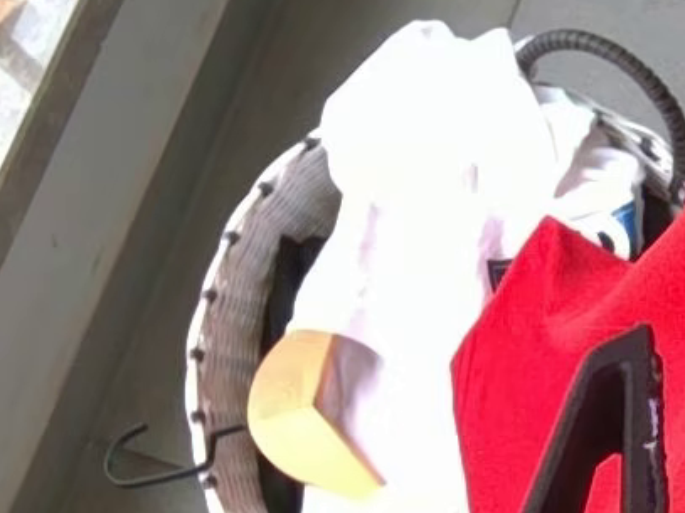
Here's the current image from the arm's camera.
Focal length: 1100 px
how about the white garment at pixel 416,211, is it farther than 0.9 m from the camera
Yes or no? No.
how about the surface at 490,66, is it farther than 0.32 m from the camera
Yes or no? Yes.
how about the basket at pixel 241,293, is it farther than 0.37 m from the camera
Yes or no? Yes.
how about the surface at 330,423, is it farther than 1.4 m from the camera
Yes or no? No.
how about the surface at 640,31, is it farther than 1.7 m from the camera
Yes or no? No.
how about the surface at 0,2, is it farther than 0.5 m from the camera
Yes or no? Yes.
